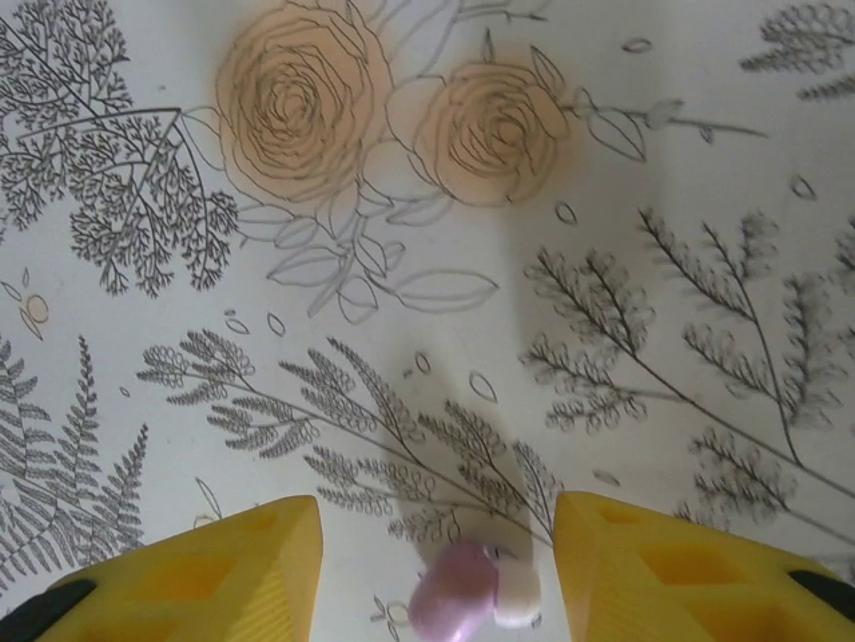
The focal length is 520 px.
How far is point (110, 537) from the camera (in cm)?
14.1
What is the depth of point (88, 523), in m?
0.142
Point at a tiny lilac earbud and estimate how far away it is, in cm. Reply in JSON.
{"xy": [476, 582], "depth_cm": 10.0}
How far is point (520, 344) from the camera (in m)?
0.101
